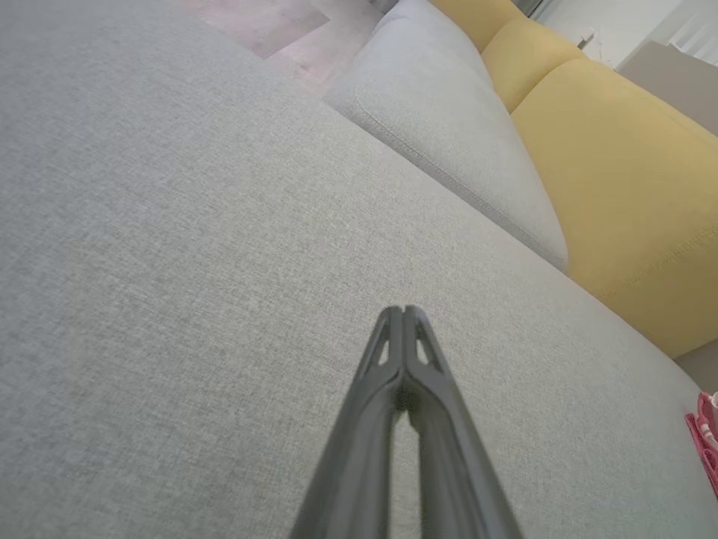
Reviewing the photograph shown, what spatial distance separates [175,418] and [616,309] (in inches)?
30.88

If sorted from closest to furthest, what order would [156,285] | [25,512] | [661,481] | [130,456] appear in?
[25,512]
[130,456]
[156,285]
[661,481]

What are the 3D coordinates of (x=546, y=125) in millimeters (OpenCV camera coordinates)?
(628, -486, 1178)

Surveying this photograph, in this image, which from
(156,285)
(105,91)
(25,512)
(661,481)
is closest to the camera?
(25,512)

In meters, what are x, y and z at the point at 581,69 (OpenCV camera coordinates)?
(0.764, -0.692, 1.190)

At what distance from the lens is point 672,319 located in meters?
0.645

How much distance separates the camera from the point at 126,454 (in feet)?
0.442

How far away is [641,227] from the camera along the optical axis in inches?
25.62

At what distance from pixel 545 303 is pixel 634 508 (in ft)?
0.633

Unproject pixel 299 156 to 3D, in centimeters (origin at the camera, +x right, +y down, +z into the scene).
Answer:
(-4.6, -8.8, 29.7)

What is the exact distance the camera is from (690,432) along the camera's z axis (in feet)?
1.248

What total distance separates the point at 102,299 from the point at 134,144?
104mm

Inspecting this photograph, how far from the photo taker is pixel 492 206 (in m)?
0.627

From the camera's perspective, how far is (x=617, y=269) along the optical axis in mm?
662

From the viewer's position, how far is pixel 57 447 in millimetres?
127

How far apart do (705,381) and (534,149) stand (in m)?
0.820

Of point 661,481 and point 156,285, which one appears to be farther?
point 661,481

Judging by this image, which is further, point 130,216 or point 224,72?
point 224,72

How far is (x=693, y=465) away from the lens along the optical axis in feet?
1.097

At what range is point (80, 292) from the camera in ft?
0.519

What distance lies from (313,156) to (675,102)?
58.10 inches

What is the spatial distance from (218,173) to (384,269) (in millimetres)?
122
